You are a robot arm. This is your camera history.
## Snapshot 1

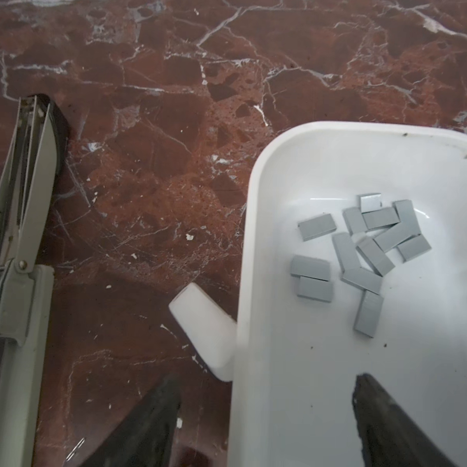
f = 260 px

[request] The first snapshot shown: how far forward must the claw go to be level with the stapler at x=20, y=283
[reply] 7.7 cm
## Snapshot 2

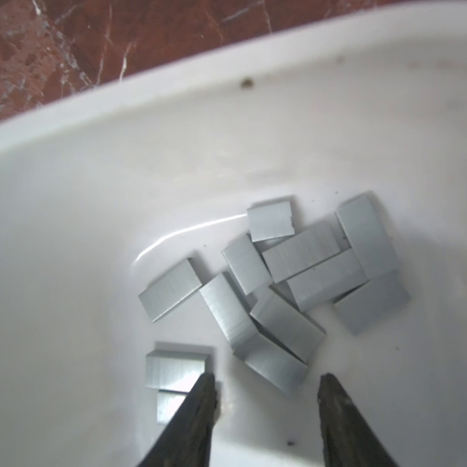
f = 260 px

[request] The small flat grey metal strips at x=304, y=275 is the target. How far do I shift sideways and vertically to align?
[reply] 1.7 cm right and 2.8 cm up
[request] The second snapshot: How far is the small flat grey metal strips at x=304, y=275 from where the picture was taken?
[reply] 10.3 cm
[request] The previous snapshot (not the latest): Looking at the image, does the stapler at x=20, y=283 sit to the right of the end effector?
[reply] No
